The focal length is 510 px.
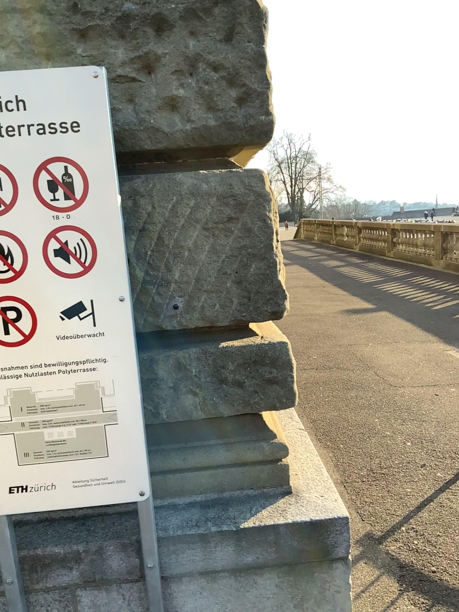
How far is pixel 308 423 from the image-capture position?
3.77 meters

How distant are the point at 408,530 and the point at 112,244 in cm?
217

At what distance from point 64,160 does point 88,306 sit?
1.16 ft

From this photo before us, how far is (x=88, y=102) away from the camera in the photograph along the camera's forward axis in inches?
47.9

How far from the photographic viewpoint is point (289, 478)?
1685 millimetres

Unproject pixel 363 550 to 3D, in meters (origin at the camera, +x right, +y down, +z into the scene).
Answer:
(0.64, 1.19, 2.40)

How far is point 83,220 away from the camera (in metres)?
1.23

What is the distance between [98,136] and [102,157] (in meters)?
0.05

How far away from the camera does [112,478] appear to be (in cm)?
136

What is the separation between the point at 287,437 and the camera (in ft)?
5.96

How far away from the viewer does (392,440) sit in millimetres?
3506

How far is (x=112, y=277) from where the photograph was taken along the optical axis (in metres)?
1.25

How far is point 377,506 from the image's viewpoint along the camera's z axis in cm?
274

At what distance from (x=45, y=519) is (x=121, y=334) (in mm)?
547

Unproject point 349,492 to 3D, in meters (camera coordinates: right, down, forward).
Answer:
(0.69, 1.11, 2.91)

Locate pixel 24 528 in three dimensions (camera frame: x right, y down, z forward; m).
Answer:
(-0.55, 0.61, 1.36)
